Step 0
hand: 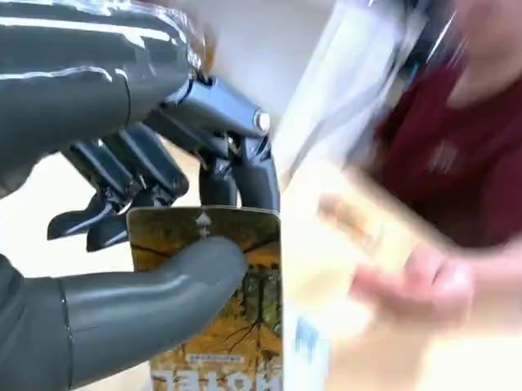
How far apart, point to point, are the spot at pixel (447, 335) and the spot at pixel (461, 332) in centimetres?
~3.3 cm.
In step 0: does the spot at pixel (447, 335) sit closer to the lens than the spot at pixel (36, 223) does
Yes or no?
No.
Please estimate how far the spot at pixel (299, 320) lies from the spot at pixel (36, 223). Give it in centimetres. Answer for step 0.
~22.5 cm.
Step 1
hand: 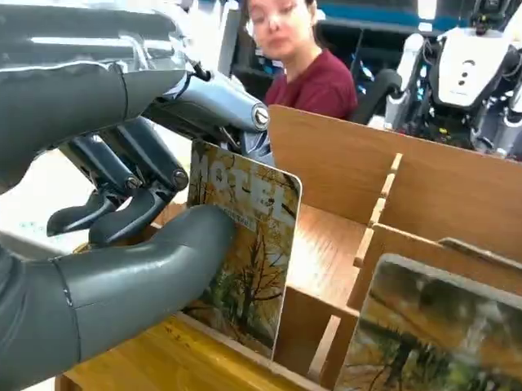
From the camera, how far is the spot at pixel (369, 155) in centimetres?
~23.9 cm.
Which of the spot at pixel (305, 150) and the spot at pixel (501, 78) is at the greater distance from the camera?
The spot at pixel (501, 78).
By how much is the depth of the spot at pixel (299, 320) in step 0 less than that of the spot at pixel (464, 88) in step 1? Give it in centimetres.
139.8 cm.
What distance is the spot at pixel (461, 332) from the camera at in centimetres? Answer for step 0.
~40.0 cm.
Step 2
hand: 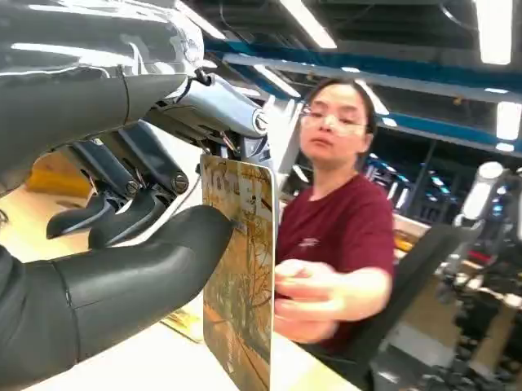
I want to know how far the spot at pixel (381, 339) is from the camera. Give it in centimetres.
~80.0 cm.
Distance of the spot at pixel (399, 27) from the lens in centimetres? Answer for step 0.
~50.5 cm.
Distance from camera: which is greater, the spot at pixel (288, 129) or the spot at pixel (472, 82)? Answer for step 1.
The spot at pixel (472, 82).
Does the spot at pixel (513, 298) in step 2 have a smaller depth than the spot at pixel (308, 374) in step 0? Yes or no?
No.
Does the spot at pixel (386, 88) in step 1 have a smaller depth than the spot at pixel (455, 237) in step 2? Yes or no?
No.
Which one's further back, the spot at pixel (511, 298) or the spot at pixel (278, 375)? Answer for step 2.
The spot at pixel (511, 298).
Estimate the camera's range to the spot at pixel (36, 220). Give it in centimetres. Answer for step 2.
~63.0 cm.
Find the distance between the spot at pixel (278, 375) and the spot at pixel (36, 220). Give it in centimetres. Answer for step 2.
~51.3 cm.
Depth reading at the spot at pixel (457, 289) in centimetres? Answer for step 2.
~174.9 cm.
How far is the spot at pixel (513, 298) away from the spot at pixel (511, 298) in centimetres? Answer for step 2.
~1.0 cm.
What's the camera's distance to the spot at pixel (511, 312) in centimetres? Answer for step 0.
~50.9 cm.
